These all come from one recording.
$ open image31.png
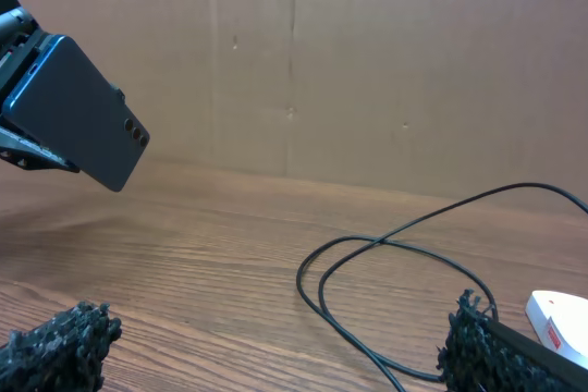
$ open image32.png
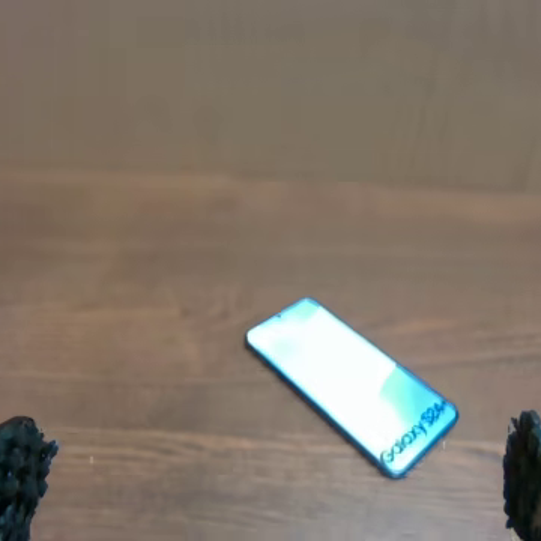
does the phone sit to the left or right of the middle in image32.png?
right
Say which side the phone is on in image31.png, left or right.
left
